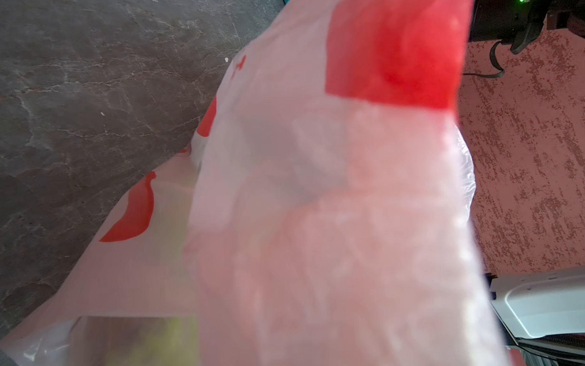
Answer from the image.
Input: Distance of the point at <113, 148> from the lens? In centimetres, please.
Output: Around 20.0cm
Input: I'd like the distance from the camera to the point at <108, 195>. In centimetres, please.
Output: Around 19.0cm
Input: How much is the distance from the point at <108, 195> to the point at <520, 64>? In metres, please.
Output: Around 0.730m
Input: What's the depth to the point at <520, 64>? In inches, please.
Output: Around 17.8in
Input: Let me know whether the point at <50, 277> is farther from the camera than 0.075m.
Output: Yes
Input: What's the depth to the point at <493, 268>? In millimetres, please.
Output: Around 562mm
